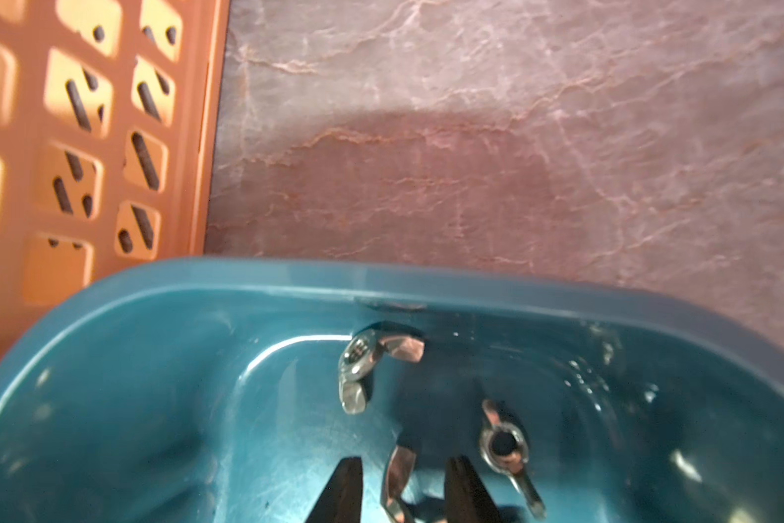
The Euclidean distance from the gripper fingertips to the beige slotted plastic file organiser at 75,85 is 12.7 cm.
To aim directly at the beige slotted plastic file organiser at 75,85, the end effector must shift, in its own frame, up.
